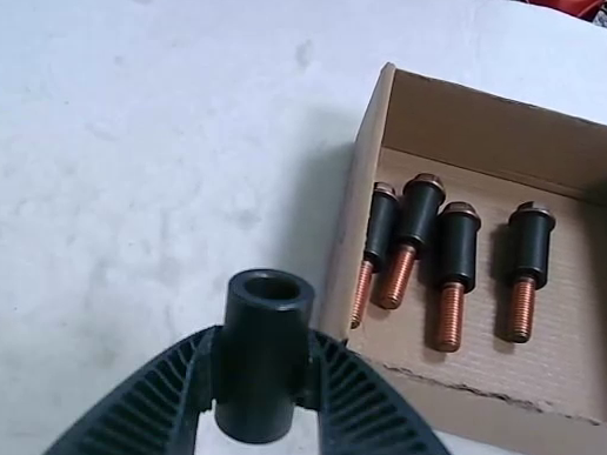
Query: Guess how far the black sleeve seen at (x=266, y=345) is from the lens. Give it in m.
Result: Approx. 0.118 m.
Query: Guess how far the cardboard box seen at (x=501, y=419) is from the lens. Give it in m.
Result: Approx. 0.183 m.
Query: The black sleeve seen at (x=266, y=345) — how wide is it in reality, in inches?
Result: Approx. 0.8 in.
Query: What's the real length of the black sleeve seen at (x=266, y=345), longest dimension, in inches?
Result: Approx. 1.7 in.
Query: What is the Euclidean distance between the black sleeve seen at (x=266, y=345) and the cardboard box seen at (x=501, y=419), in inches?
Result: Approx. 4.3 in.
